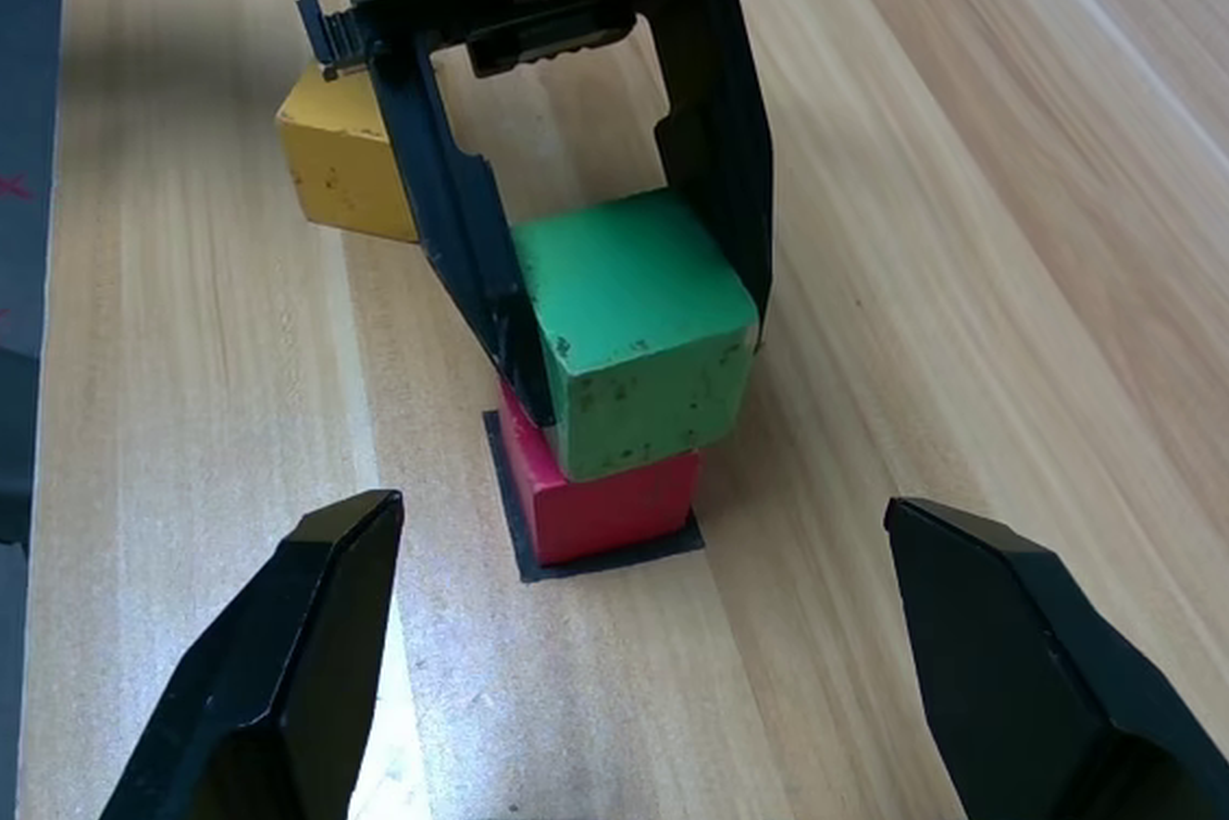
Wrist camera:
In the camera image, is the red block near column 605, row 503 up or down from the green block near column 642, row 329?
Answer:
Down.
With an aperture of 3.9 inches, is the gripper too narrow for the green block near column 642, row 329? Return a boolean.
Answer:
False
